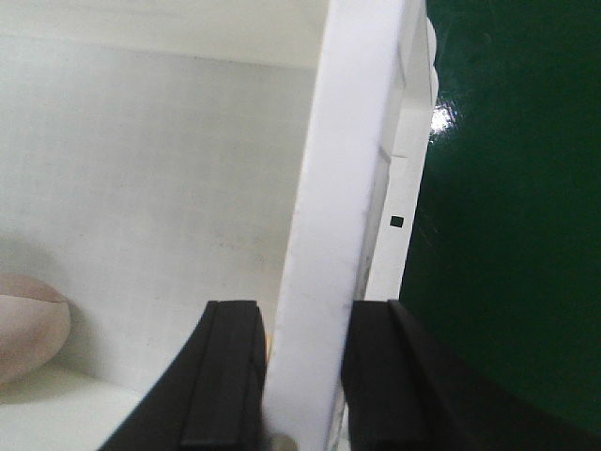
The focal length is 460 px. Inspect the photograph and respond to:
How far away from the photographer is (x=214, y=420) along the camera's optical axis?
0.236 ft

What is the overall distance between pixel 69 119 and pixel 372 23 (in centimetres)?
35.0

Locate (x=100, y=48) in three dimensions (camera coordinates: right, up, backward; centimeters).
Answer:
(-15.8, 12.7, -36.6)

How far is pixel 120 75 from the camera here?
0.36m

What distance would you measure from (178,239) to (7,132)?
17.5 cm

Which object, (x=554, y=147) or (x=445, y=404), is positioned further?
(x=554, y=147)

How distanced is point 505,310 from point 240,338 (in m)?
0.28

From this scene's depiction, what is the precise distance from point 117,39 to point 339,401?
334 mm

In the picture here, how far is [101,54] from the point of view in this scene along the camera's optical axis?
366mm

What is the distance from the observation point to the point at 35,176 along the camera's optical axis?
38.7cm

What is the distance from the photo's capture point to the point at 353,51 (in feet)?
0.31

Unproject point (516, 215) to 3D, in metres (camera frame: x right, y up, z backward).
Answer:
(0.151, -0.003, -0.328)

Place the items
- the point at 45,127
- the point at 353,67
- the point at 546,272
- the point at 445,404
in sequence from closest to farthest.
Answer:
the point at 445,404 < the point at 353,67 < the point at 546,272 < the point at 45,127

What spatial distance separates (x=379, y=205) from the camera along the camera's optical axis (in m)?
0.11

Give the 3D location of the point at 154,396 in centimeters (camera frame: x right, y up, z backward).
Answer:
(-2.4, -3.1, -7.7)

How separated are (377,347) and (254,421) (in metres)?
0.03

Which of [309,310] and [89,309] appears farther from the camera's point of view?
[89,309]

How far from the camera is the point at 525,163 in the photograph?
1.080 ft

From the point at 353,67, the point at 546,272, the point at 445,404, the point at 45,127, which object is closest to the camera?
the point at 445,404

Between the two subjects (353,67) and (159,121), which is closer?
(353,67)

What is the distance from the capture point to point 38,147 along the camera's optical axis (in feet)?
1.27

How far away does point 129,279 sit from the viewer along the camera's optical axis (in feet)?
1.19

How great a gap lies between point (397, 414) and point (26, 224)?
15.62 inches
